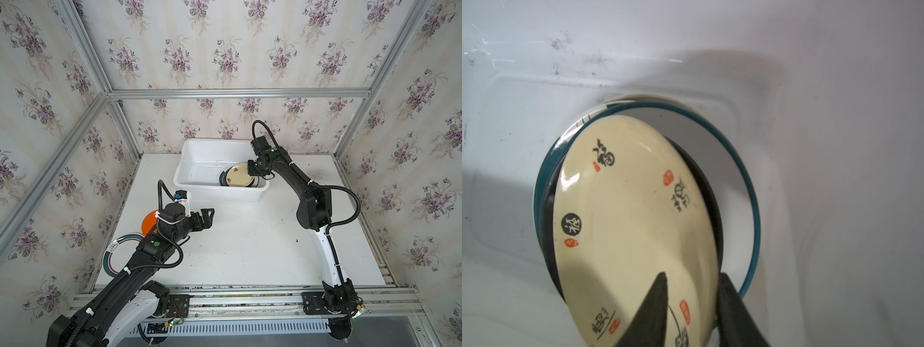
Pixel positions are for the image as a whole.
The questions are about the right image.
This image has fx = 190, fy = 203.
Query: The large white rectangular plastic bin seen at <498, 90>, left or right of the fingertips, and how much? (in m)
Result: Left by 0.232 meters
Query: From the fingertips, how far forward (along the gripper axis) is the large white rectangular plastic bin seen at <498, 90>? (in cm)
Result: 18.8 centimeters
